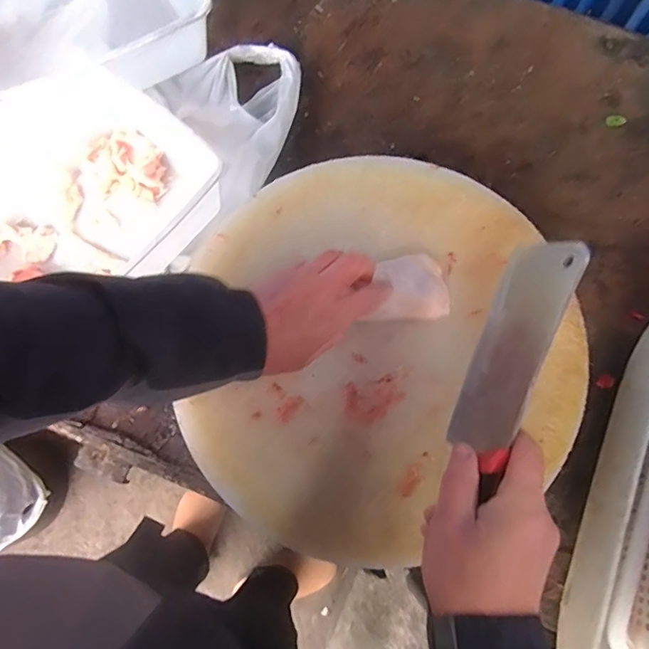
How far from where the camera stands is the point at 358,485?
487mm

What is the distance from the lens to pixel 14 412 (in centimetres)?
32.1

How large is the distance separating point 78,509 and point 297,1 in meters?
1.296

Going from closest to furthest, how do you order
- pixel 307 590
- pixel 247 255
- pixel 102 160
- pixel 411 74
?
pixel 247 255 < pixel 102 160 < pixel 411 74 < pixel 307 590

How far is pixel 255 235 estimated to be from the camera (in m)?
0.545

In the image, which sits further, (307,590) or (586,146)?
(307,590)

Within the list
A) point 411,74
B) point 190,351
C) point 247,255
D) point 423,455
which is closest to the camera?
point 190,351

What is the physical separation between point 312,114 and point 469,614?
0.627 m

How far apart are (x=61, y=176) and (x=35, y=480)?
79.3cm

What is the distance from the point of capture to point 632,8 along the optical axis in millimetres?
1298

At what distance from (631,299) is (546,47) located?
0.384 meters

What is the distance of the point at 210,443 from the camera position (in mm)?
486

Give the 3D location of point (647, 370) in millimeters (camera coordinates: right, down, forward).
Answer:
(330, 47, 520)

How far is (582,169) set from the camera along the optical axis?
0.686 meters

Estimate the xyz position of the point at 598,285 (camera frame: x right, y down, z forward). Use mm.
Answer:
(350, -49, 650)

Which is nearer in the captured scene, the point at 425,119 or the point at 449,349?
the point at 449,349

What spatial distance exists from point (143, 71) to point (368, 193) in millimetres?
354

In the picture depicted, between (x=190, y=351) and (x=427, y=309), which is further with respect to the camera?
(x=427, y=309)

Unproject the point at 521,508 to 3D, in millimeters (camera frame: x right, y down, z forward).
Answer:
(125, 117, 324)

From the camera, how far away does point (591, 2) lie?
52.04 inches

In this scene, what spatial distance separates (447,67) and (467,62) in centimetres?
3.0

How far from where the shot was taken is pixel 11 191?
64.2 centimetres

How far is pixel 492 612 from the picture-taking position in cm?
29.8
